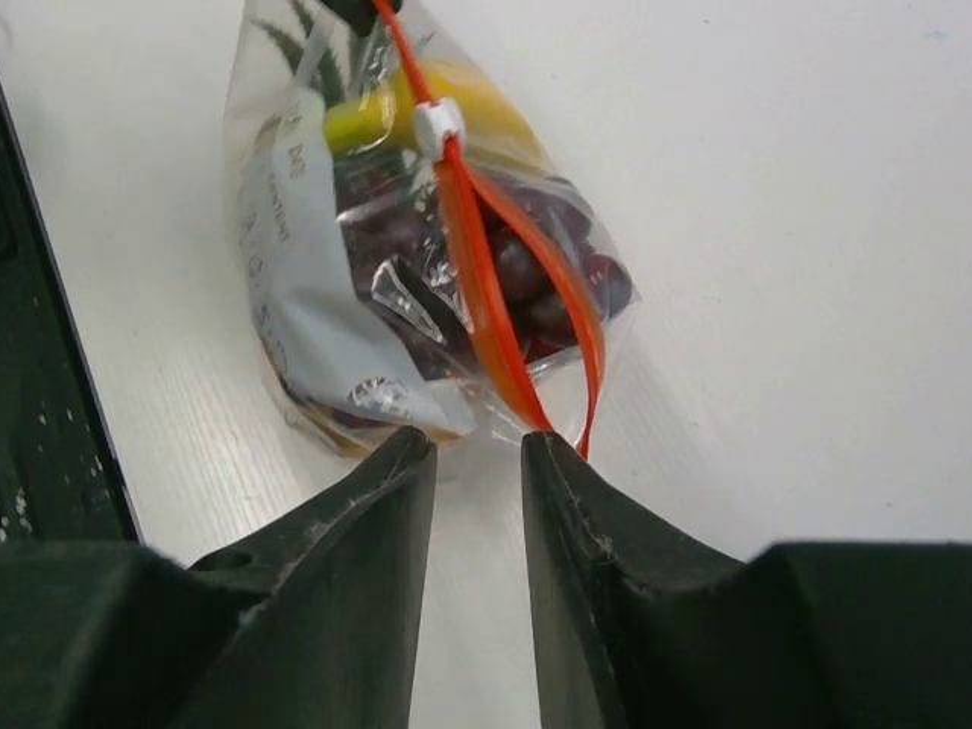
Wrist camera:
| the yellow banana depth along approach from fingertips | 9.7 cm |
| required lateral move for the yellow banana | Left |
